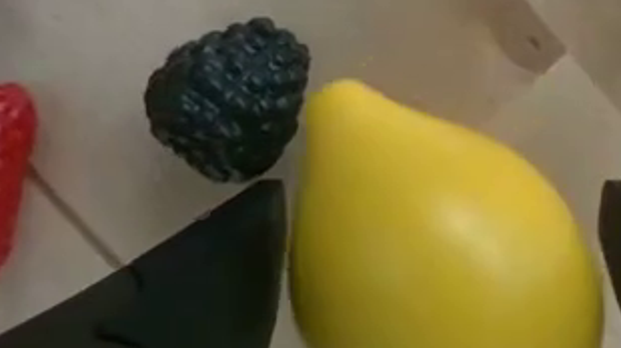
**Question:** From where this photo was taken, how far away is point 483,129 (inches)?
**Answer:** 4.5 inches

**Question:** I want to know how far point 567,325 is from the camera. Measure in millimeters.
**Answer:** 85 millimeters

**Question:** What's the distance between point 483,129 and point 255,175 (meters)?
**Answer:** 0.041 meters

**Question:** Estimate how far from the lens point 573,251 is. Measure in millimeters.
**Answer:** 88 millimeters

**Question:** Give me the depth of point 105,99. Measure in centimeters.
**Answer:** 12.0 centimeters

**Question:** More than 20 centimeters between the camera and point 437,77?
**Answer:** No

